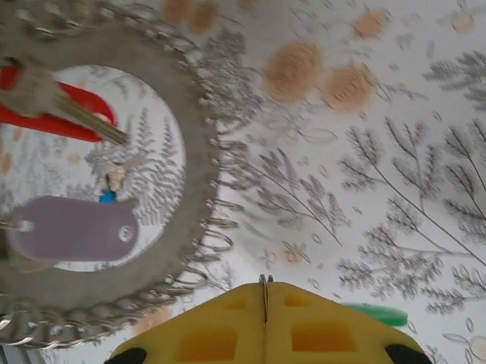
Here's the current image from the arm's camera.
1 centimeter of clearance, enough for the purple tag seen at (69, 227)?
no

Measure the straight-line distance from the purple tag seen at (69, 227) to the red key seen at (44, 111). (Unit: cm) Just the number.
4.1

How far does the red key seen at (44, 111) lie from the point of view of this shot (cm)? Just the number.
13.1

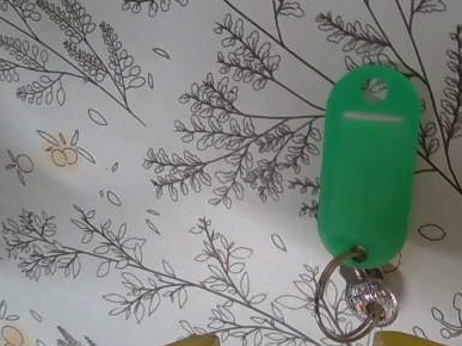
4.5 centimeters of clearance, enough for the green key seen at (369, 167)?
yes

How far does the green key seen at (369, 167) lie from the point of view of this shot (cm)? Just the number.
10.8

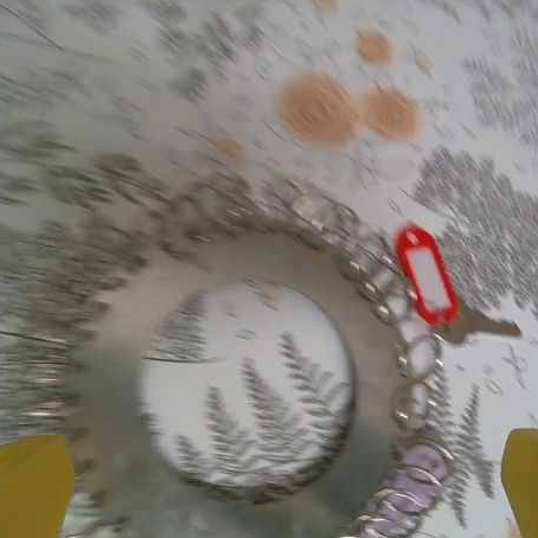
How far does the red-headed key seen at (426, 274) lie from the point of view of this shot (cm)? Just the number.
22.2

